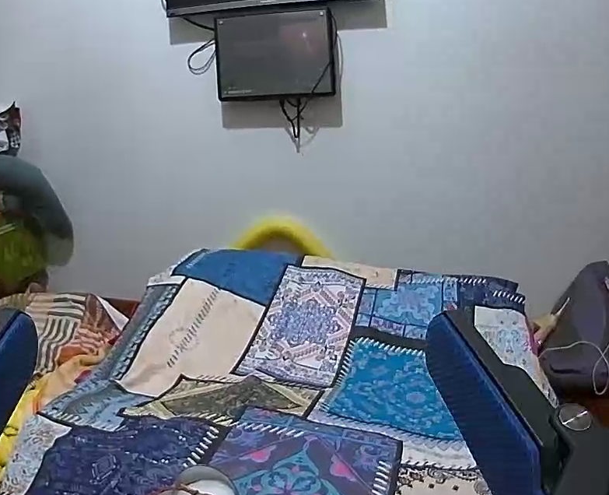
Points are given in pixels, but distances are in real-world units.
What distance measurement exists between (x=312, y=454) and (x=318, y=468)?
0.98 inches

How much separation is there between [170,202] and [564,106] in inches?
58.72

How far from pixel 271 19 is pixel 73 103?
2.864 ft

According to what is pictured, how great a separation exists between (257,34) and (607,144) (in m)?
1.315

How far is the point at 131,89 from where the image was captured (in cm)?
164.5

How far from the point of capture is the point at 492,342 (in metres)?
0.838

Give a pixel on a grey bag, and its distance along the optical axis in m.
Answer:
(585,331), 1.399 m

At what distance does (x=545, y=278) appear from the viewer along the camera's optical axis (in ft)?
5.422

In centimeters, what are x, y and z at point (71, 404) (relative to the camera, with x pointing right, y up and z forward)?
(-32.1, -23.6, 60.7)

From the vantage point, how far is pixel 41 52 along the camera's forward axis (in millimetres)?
1641

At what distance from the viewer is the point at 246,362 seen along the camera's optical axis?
2.672 feet

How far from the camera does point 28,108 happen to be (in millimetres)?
1717

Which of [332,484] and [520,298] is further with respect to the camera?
[520,298]

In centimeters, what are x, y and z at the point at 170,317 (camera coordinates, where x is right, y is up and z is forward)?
(-24.1, -13.2, 85.3)

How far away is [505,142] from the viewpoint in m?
1.529

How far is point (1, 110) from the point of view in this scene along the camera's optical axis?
1583 mm

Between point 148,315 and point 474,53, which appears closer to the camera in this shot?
point 148,315
